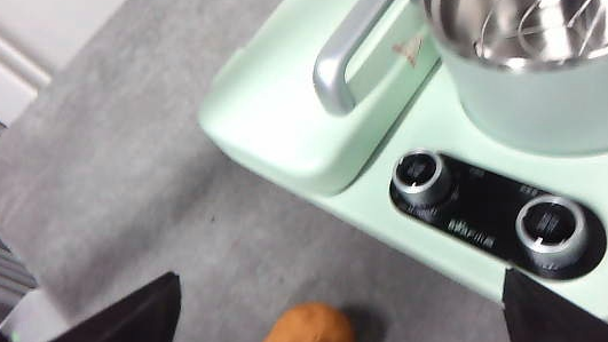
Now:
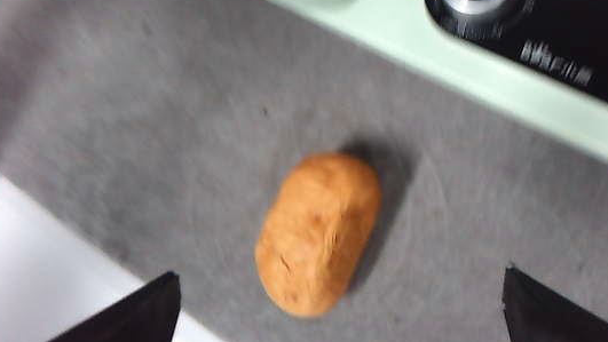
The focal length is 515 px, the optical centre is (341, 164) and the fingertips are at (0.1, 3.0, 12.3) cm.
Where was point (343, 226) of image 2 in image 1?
out of view
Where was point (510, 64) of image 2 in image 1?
[441, 233]
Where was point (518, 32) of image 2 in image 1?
[447, 212]
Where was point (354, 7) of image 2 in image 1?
[343, 195]
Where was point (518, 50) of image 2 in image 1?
[446, 224]
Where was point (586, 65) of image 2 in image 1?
[490, 235]
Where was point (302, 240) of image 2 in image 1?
out of view
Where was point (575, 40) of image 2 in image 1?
[483, 217]
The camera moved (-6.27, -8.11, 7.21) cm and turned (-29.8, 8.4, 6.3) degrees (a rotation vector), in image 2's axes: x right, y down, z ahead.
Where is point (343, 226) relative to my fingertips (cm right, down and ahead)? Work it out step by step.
Same point in image 1: out of view, so can't triangulate
Depth by eye ≈ 25.8 cm
Right of the camera = (x − centre x) × depth / focal length = (343 − 341) × 25.8 / 515 = 0.1 cm
Down from the camera = (y − centre y) × depth / focal length = (226 − 164) × 25.8 / 515 = 3.1 cm
Offset = (right, down, depth) − fingertips = (0.1, 3.1, 25.8) − (0.1, 3.0, 12.3) = (0.0, 0.1, 13.5) cm
Between the fingers? no
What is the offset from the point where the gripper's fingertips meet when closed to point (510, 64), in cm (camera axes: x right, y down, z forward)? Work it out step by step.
Same point in image 1: (441, 233)
Lens distortion: small
Corrected for the turn = (441, 233) rotated by (29.8, -8.4, -6.3) degrees = (359, -53)
Disparity in x = 359 − 510 = -151 px
Pixels from centre = 359 − 341 = 18 px
Depth = (focal length × move right − pixels from centre × move ahead) / disparity = (515 × (-6.27) − 18 × 7.21) / (-151) = (-3229.05 − 129.78) / (-151) = -3358.83 / (-151) = 22.2 cm
Right of the camera = (x − centre x) × depth / focal length = (510 − 341) × 22.2 / 515 = 7.3 cm
Down from the camera = (y − centre y) × depth / focal length = (64 − 164) × 22.2 / 515 = -4.3 cm
Offset = (right, down, depth) − fingertips = (7.3, -4.3, 22.2) − (0.1, 3.0, 12.3) = (7.2, -7.3, 9.9) cm
Between the fingers? no
